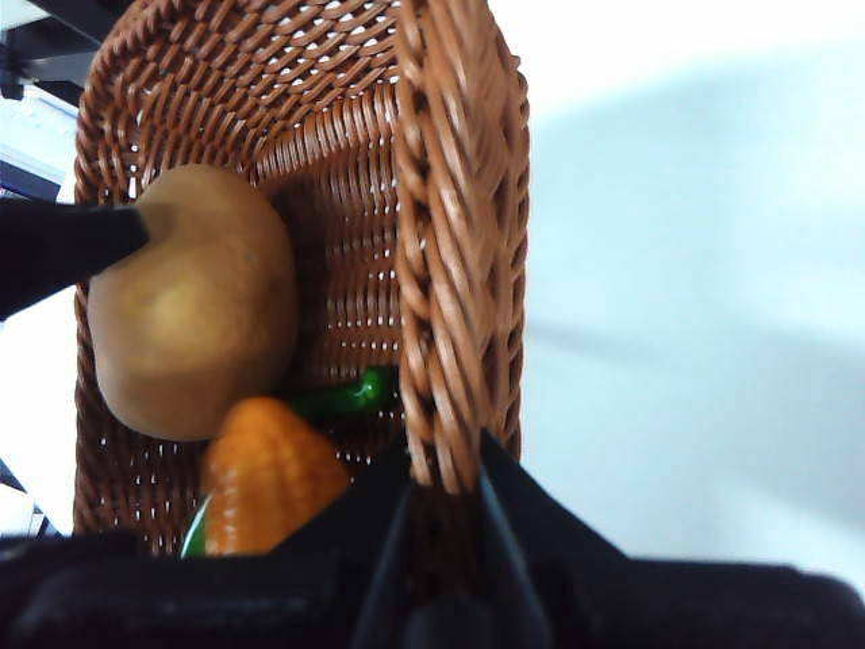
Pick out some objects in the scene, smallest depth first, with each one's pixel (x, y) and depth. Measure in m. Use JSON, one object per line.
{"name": "orange corn cob", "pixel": [268, 472], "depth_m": 0.167}
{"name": "brown potato", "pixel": [202, 319], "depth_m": 0.189}
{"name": "green chili pepper", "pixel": [375, 384], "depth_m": 0.197}

